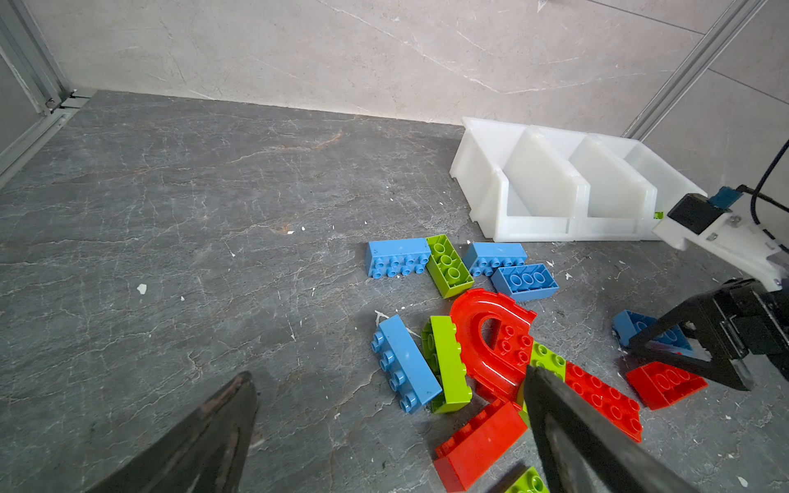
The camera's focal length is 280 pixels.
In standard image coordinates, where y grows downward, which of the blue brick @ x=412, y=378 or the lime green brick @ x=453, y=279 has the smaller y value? The lime green brick.
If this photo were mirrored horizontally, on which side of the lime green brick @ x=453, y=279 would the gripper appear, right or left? Right.
